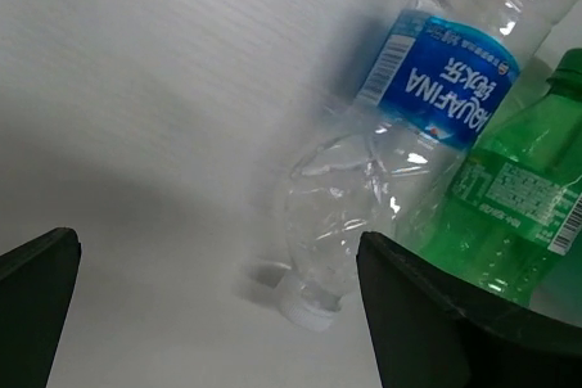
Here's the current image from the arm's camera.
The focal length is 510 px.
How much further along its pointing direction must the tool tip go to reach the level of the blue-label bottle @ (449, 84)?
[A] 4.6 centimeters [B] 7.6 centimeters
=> B
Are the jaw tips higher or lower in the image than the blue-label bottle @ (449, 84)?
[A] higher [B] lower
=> B
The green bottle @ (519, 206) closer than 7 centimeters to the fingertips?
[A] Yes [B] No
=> B
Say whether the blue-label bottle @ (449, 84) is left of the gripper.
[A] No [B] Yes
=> A
